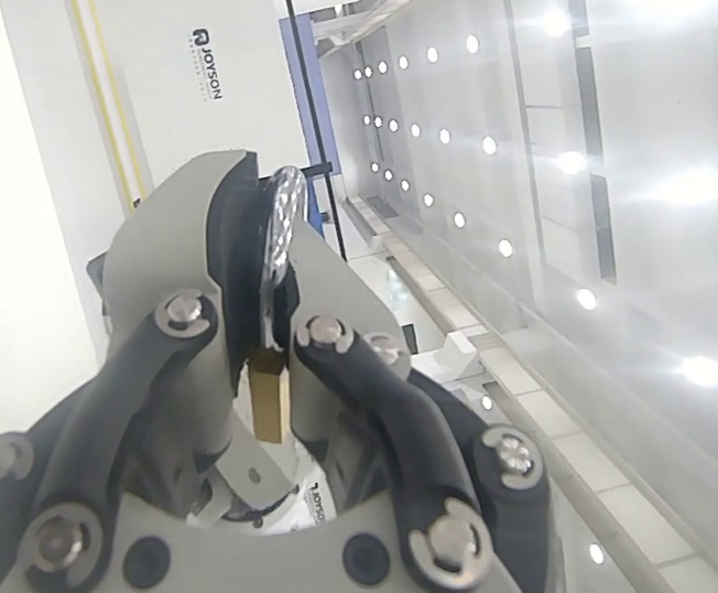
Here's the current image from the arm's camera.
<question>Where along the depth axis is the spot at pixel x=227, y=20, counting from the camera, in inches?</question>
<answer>About 103.4 inches</answer>
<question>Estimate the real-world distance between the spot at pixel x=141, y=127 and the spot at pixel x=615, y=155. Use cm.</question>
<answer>About 479.7 centimeters</answer>
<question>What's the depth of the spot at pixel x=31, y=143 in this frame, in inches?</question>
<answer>About 20.5 inches</answer>
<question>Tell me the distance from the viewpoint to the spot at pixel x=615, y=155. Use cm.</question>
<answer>About 560.3 centimeters</answer>
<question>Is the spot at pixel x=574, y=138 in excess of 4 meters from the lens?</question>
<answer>Yes</answer>
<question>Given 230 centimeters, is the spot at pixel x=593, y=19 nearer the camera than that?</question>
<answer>No</answer>
